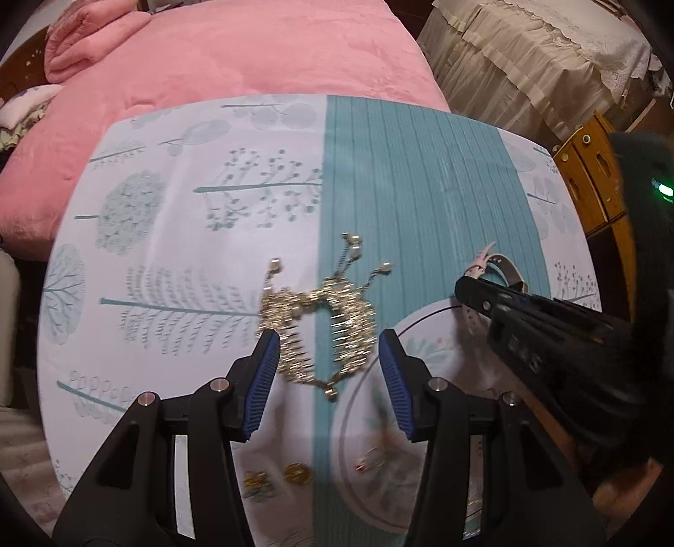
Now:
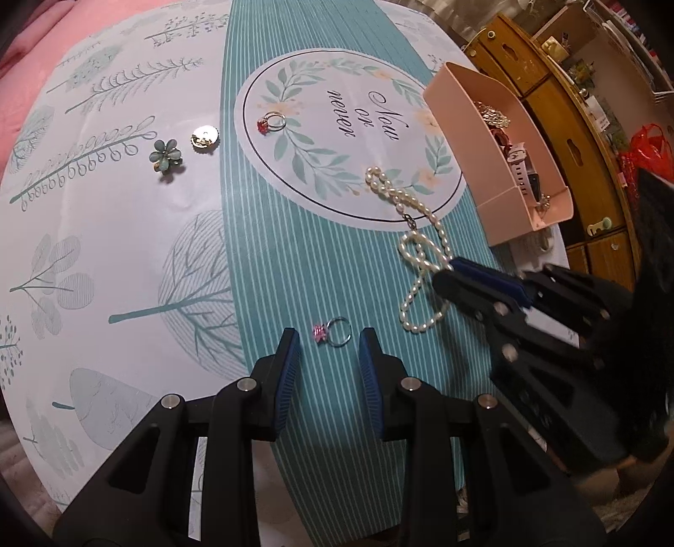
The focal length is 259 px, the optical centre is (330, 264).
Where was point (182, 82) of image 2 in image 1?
hidden
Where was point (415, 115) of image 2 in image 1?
hidden
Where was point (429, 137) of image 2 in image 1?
hidden
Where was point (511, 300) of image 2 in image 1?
on the gripper
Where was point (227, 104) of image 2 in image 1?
[322, 427]
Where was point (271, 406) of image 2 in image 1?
on the gripper
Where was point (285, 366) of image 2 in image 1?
on the gripper
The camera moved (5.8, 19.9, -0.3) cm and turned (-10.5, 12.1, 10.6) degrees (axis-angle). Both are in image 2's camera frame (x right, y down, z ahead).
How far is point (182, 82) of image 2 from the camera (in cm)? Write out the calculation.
Same point in image 1: hidden, so can't triangulate
Depth by eye ≈ 15.2 cm
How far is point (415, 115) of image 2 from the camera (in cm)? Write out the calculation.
Same point in image 1: hidden, so can't triangulate
Depth by eye ≈ 20.0 cm
